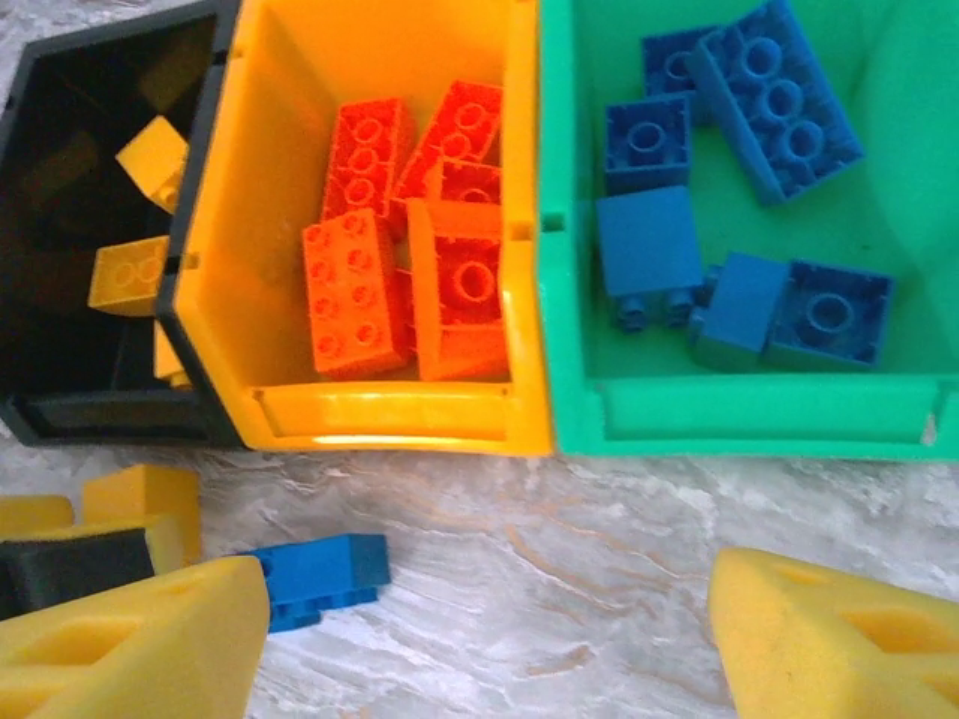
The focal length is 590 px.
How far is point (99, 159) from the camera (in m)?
0.291
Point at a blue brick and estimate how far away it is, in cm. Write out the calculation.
Position in the image: (648, 131)
Edge pixels: (607, 145), (690, 142)
Size in pixels = sqrt((690 - 607)^2 + (145 - 142)^2) = 83 px
Actual size: about 3.1 cm
Distance from the camera = focal length * actual size / size in pixels = 590 * 3.1 / 83 = 22.0 cm
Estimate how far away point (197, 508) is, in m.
0.260
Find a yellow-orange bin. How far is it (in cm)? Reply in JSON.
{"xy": [304, 56], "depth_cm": 25.1}
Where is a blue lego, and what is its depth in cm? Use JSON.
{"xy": [757, 74], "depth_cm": 21.1}
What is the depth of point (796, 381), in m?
0.165
